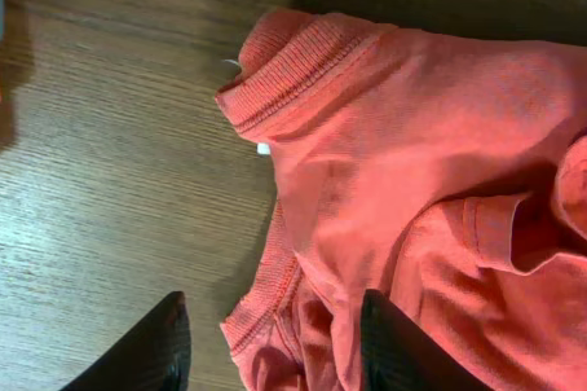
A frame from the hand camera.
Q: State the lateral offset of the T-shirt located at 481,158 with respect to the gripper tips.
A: 73 mm to the right, approximately.
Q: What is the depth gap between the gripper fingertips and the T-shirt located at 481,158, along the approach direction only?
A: The T-shirt located at 481,158: 63 mm.
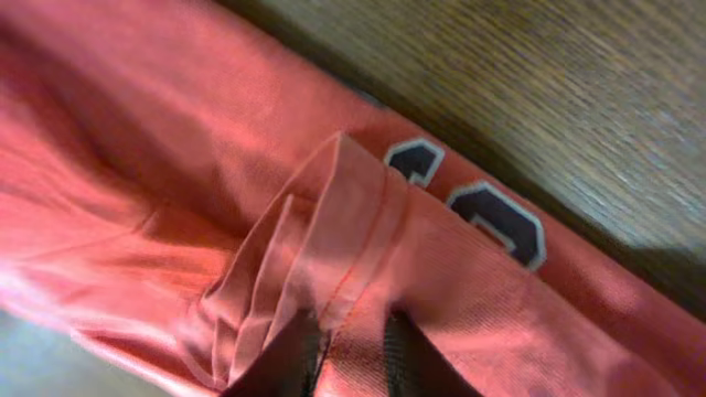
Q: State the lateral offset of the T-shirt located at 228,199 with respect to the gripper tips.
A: 34 mm to the left, approximately.
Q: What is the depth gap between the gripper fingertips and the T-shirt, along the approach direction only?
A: The T-shirt: 20 mm.
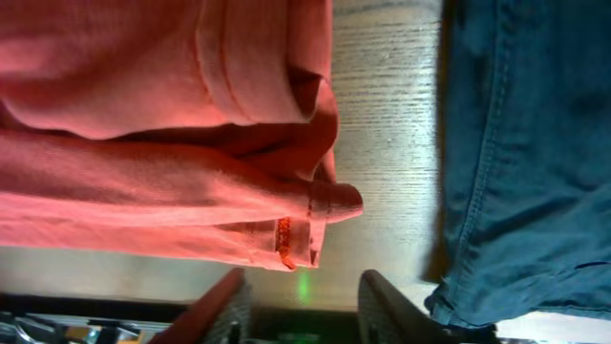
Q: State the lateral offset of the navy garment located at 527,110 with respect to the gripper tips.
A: 57 mm to the right, approximately.
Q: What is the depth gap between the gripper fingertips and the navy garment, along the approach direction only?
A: The navy garment: 5 mm.
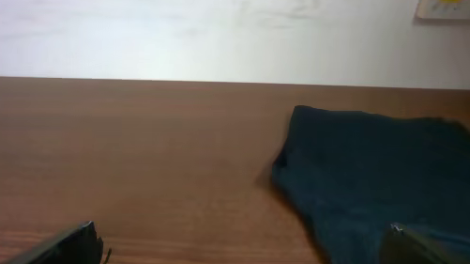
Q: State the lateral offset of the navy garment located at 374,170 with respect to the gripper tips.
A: 167 mm to the right, approximately.
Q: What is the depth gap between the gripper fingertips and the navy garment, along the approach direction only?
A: The navy garment: 250 mm.
